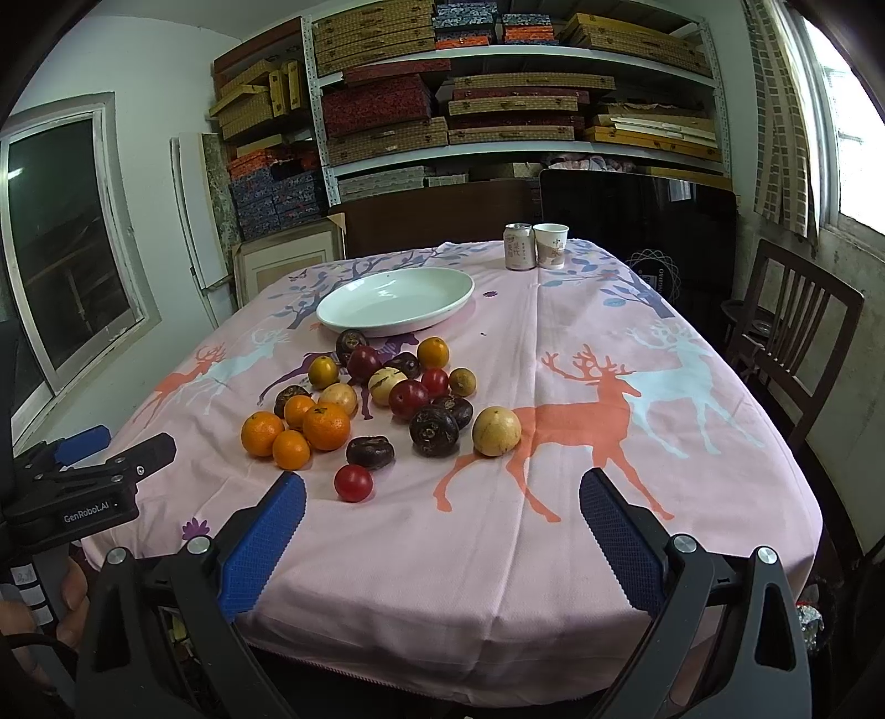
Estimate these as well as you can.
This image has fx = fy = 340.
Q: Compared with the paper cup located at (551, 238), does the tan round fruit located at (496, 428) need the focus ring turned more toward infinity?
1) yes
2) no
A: 2)
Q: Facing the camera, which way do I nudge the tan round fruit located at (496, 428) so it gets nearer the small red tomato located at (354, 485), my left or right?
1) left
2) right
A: 2)
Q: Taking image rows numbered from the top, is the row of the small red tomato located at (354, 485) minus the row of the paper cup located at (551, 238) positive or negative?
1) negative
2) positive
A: 2)
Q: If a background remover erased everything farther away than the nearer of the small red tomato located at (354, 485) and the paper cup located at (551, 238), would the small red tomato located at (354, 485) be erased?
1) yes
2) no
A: 2)
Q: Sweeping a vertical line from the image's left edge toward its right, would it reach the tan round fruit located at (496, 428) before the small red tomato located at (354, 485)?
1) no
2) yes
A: 1)
